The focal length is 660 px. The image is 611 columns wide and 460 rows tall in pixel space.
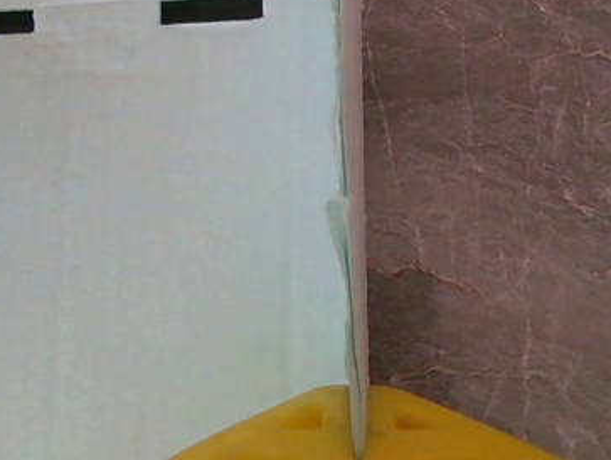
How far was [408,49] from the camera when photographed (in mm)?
132

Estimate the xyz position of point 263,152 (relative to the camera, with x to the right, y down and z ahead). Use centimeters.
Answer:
(-0.8, -1.4, 12.3)

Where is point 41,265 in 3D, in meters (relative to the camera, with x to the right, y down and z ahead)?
(-0.048, 0.006, 0.126)

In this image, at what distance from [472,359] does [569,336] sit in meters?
0.02

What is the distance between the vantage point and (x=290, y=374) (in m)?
0.12

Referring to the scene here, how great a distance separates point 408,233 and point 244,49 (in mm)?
47

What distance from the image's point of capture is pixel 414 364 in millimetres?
124

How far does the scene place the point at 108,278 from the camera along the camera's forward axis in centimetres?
12.4

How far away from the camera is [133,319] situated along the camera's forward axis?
0.402 feet

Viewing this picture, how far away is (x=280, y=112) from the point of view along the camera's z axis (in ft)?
0.40

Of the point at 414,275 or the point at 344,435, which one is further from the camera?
the point at 414,275

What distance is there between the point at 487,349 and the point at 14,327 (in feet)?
0.28

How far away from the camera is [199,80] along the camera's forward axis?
12.6 centimetres

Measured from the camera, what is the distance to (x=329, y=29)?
0.12 metres

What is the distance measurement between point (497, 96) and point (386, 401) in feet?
0.23

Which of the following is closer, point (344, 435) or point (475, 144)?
point (344, 435)

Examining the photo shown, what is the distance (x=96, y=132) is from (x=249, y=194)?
1.30 inches

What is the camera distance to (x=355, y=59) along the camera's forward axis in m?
0.13

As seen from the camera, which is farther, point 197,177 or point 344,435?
point 197,177

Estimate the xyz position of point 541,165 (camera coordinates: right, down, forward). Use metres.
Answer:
(0.047, -0.013, 0.126)

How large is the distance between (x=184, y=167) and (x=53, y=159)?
0.086 feet
